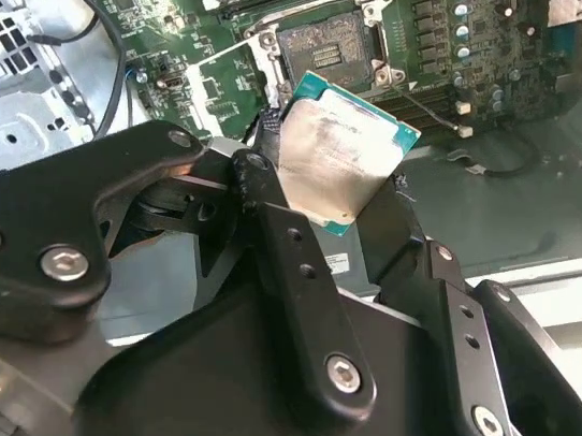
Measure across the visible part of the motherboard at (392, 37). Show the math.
Real span ≈ 30.5 cm
Edges: (124, 37), (575, 37)
Span in the image = 575 − 124 = 451 px
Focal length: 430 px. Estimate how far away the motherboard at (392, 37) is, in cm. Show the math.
Depth = focal length × real span ÷ span in the image = 430 × 30.5 ÷ 451 = 29.1 cm
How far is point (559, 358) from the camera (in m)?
0.095
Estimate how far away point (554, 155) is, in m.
0.282
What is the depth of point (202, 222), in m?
0.108
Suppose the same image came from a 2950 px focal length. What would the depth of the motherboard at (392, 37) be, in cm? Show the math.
Depth = focal length × real span ÷ span in the image = 2950 × 30.5 ÷ 451 = 199.5 cm
